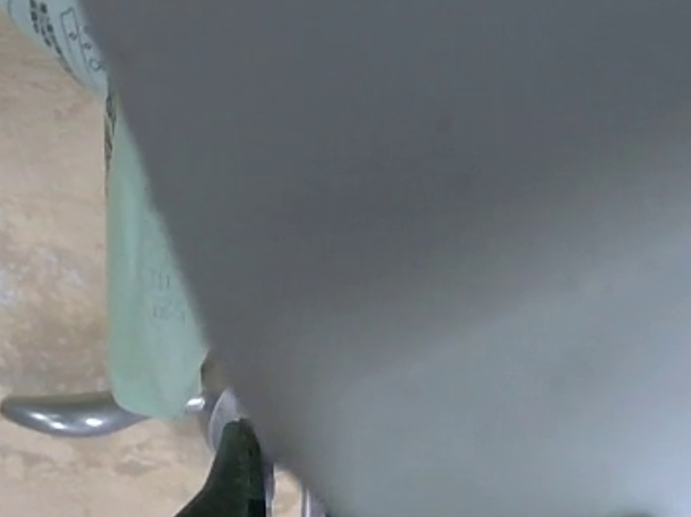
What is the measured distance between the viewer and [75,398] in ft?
1.094

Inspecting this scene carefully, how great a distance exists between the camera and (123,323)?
180 mm

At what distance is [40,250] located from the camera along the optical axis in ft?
1.105

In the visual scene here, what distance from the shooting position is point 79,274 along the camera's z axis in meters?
0.350

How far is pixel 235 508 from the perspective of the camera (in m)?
0.092

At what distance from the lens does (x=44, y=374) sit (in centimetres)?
36.6

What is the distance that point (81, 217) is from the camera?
0.338 m

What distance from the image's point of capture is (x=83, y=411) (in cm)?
33.0

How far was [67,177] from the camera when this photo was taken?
32.7cm
